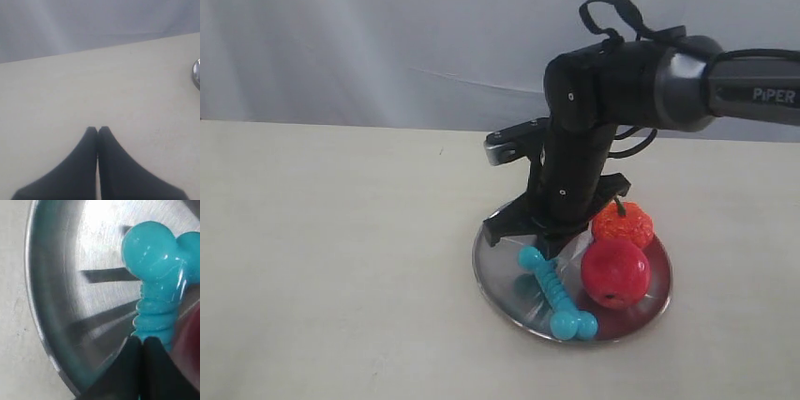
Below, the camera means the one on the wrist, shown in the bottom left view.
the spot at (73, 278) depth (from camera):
19.3 cm
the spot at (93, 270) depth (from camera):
19.3 cm
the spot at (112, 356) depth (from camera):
20.3 cm
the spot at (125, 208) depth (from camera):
18.3 cm
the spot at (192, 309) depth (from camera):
19.5 cm
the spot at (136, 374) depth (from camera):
9.0 cm
